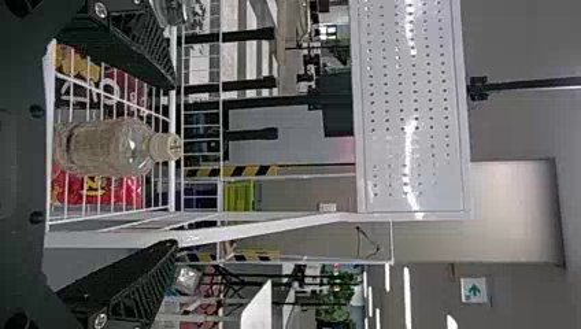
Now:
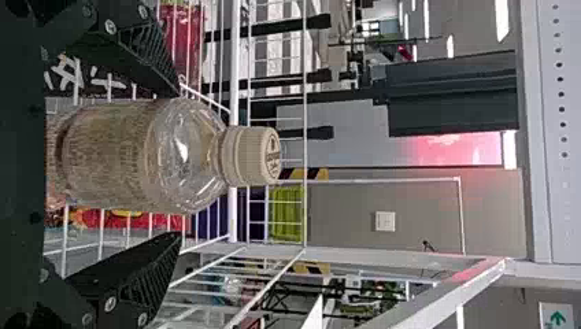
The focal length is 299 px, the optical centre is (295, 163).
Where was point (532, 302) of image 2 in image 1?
[457, 278]
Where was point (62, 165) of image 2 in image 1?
[69, 152]
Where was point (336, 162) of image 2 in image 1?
[281, 159]
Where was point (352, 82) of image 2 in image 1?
[309, 85]
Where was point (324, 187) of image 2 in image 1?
[272, 182]
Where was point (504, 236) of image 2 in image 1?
[426, 221]
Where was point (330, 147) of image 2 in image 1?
[276, 146]
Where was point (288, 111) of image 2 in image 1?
[238, 115]
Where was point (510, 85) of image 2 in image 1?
hidden
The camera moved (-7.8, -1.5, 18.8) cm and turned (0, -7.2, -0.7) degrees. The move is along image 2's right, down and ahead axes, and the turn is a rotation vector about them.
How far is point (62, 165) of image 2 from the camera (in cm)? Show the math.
In image 1: (69, 152)
Lens distortion: small
Corrected for the turn = (69, 152) rotated by (0, 7.2, 0.7) degrees = (123, 151)
Parallax in x = 123 - 62 = 61 px
Pixels from centre = 123 - 295 = -172 px
Depth = (focal length * move right - pixels from centre * move ahead) / parallax = (299 * (-7.8) - (-172) * 18.8) / 61 = (-2332.2 - (-3233.6)) / 61 = 901.4 / 61 = 14.8 cm
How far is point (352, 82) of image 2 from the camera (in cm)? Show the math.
In image 1: (309, 85)
Lens distortion: small
Corrected for the turn = (309, 85) rotated by (0, 7.2, 0.7) degrees = (348, 84)
Parallax in x = 348 - 352 = -4 px, too small to triangulate
Depth: about 790.0 cm
